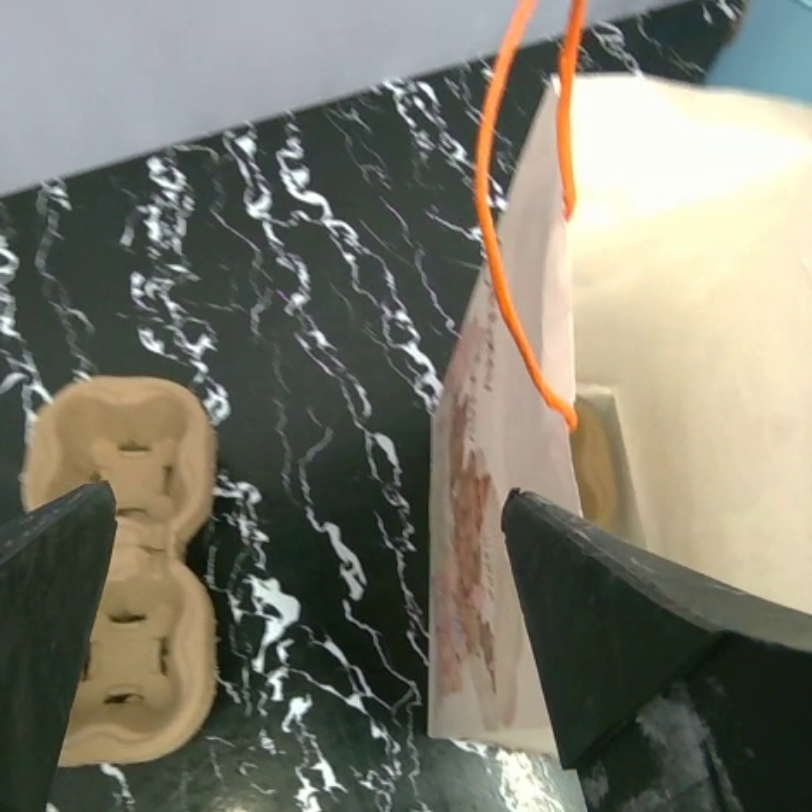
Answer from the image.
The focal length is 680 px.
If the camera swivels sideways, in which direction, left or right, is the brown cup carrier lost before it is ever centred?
Right

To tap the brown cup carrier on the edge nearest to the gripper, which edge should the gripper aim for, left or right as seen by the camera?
Right

